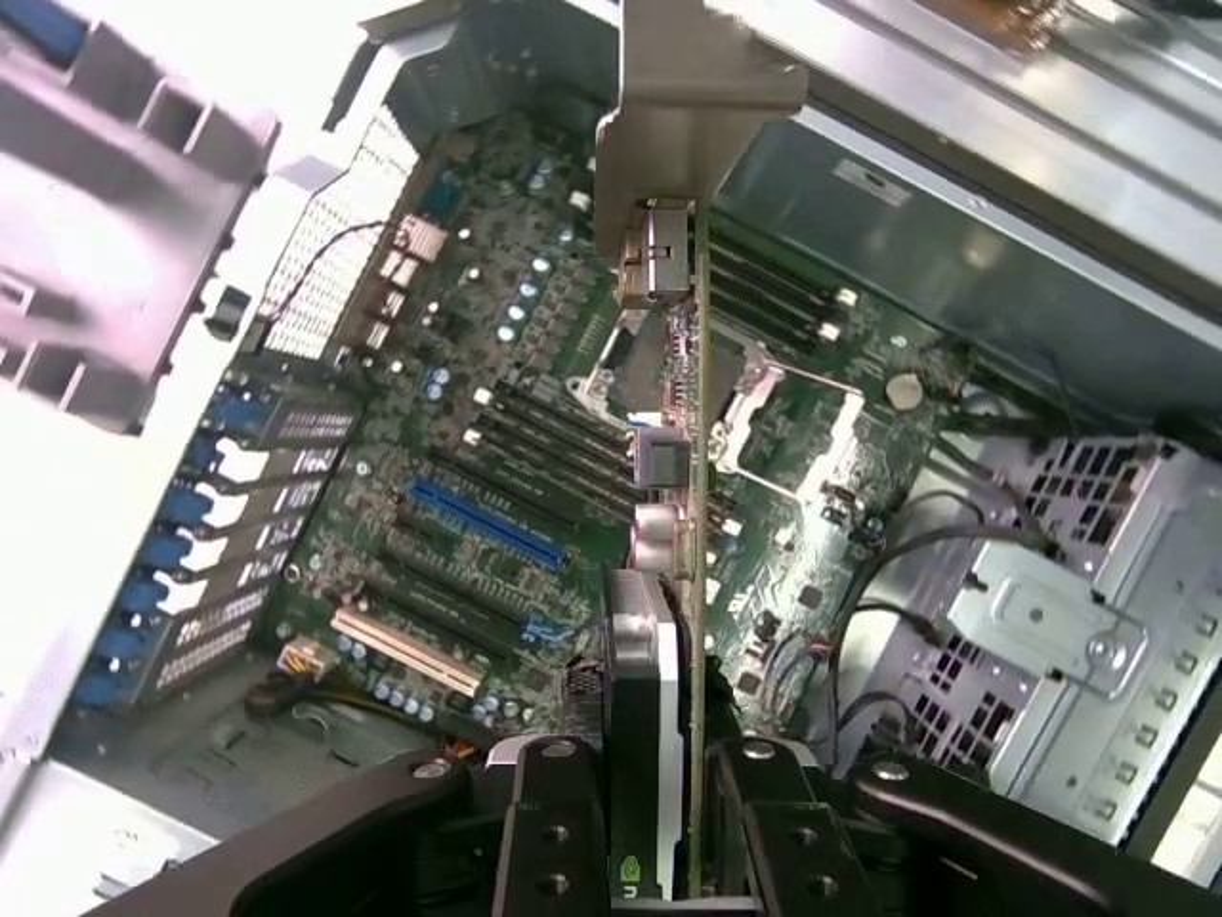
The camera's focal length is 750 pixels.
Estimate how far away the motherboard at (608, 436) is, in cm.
40.7
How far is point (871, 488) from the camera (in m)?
0.409
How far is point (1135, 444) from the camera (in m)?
0.352
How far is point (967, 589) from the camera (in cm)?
33.5
